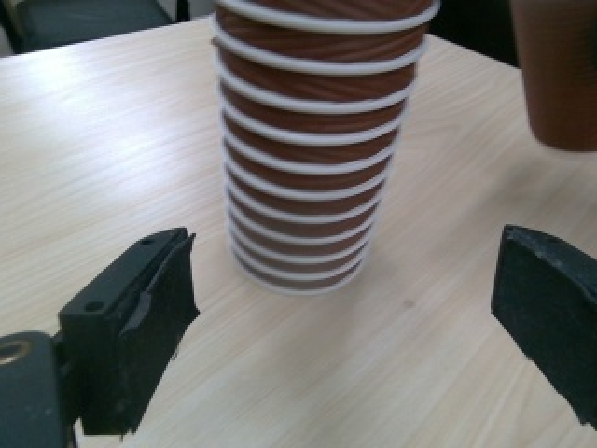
Looking at point [131, 64] and point [325, 299], what sits nearer the lens is point [325, 299].
Between point [504, 191] and point [183, 364], the object deeper in the scene is point [504, 191].
The estimated depth of point [114, 161] from the camera is 30.3 cm.
Point [10, 200] and point [114, 161] sit about 7.1 cm from each other.
Depth comparison of point [379, 340] and point [10, 200]: the farther is point [10, 200].
The estimated distance from point [504, 191] to point [379, 340] is 17.8 cm.
